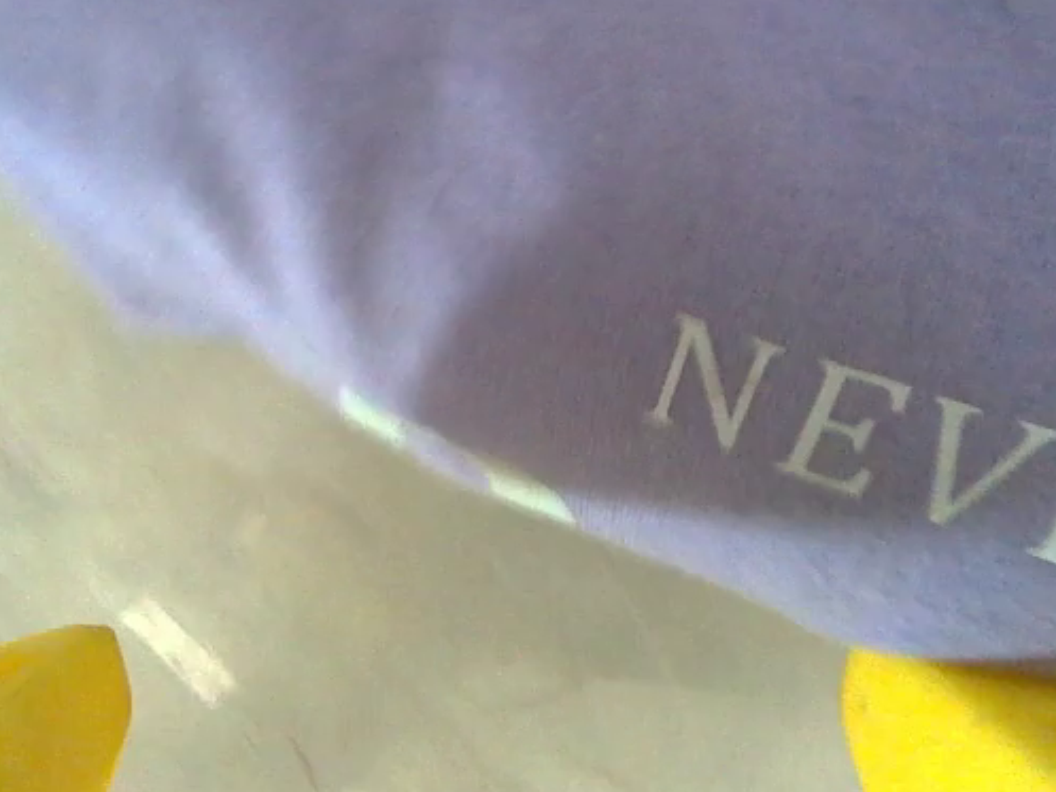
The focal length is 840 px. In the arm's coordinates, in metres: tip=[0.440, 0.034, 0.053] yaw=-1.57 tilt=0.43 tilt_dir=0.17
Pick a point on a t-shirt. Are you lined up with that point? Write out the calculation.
T-shirt: at (659, 119)
Going straight down, the gripper lands at: (498, 583)
Gap right in the image ~ 0.021 m
Gap up in the image ~ 0.063 m
Image right, in the arm's axes = (cos(yaw), sin(yaw)) = (cos(-1.57), sin(-1.57)) = (0.001, -1.000)
Image up, in the arm's axes = (-sin(yaw), cos(yaw)) = (1.000, 0.001)
Move = gap right * image right + gap up * image up = 0.021 * (0.001, -1.000) + 0.063 * (1.000, 0.001) = (0.063, -0.021) m
Goal = tip + move = (0.440, 0.034) + (0.063, -0.021) = (0.503, 0.013) m
Distance to move = sqrt(0.063**2 + (-0.021)**2) = 0.066 m
Lined up (within 0.02 m)? 0.066 >= 0.02, so no
